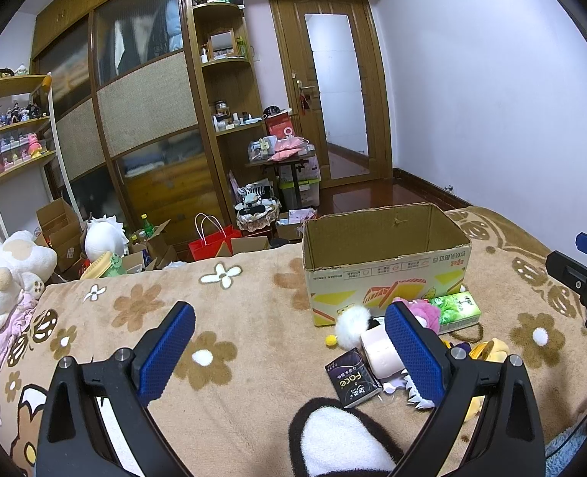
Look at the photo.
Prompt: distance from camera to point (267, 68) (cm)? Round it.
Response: 153

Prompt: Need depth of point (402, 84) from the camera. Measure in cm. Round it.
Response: 157

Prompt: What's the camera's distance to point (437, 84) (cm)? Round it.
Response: 118

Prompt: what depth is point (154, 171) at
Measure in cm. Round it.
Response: 130

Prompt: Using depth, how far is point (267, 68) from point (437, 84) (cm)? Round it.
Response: 131

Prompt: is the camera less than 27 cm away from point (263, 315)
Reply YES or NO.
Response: NO

